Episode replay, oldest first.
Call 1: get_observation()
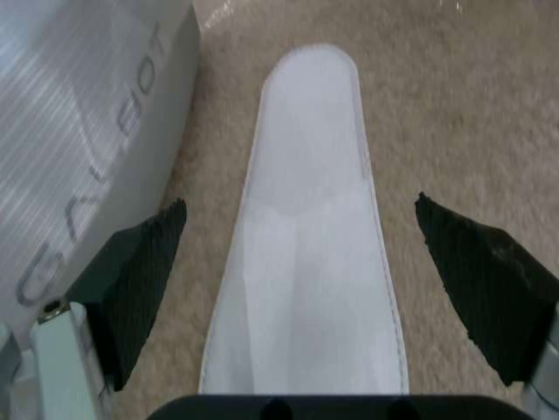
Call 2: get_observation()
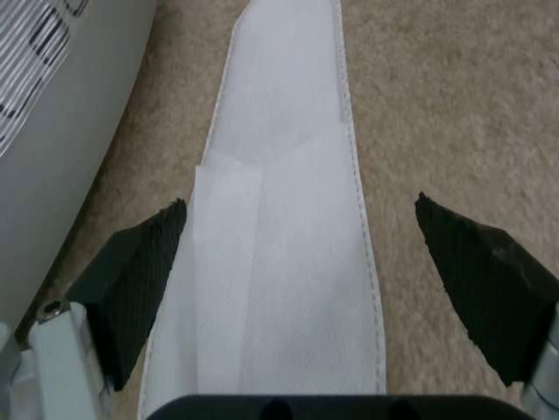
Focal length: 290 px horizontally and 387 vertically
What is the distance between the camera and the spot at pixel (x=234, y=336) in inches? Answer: 4.6 in
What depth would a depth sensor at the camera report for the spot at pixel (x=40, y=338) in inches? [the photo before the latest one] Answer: 2.4 in
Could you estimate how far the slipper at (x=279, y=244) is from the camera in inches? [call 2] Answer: 5.2 in
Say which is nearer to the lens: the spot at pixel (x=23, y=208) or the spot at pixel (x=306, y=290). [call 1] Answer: the spot at pixel (x=23, y=208)
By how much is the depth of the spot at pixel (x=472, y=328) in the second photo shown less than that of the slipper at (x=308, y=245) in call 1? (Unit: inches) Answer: 3.3 in
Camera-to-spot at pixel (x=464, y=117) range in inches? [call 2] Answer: 5.9 in
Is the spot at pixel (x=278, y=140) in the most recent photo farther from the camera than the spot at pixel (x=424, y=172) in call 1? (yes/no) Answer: no
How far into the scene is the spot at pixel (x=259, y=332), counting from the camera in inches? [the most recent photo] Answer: 4.6 in
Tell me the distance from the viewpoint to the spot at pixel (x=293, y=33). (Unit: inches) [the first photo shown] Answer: 11.3 in
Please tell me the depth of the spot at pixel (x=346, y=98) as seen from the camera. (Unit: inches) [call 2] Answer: 6.7 in
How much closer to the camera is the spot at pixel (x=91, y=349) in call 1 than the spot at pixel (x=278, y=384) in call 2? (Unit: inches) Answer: 1.6 in
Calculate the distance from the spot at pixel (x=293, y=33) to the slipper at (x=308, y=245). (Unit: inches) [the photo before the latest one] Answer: 7.5 in
